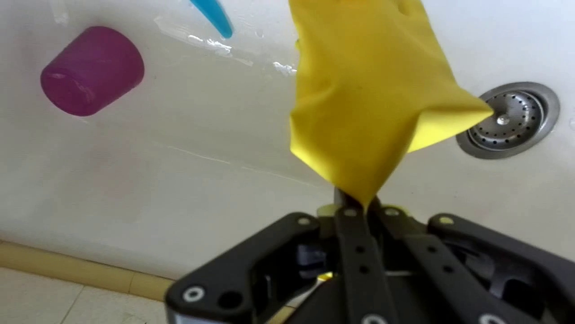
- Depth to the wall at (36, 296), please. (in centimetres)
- I'd estimate 38.6 cm.
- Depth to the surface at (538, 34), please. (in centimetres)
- I'd estimate 32.6 cm.
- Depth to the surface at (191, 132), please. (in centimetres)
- I'd estimate 44.8 cm.
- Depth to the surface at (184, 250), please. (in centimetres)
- I'd estimate 45.6 cm.
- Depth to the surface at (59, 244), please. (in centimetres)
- I'd estimate 39.6 cm.
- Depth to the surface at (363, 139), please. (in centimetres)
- I'd estimate 13.8 cm.
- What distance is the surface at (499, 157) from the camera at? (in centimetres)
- I'd estimate 43.1 cm.
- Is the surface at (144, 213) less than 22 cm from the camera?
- no
